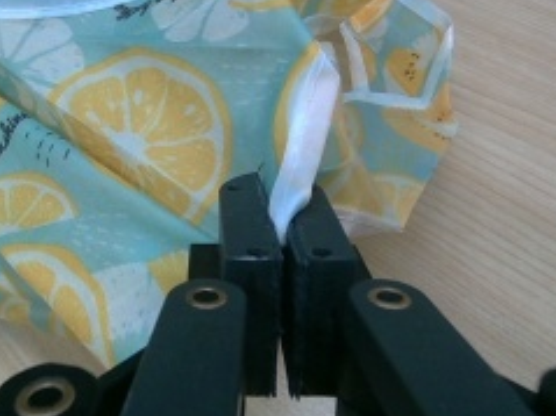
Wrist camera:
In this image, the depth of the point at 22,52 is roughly 0.147 metres.
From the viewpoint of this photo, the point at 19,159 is 0.148 metres away.
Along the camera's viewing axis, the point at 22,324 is 0.156 metres out.
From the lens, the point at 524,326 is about 0.166 metres away.
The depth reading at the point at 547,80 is 0.228 metres.
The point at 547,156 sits 0.204 metres from the camera.
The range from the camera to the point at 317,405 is 0.149 metres.
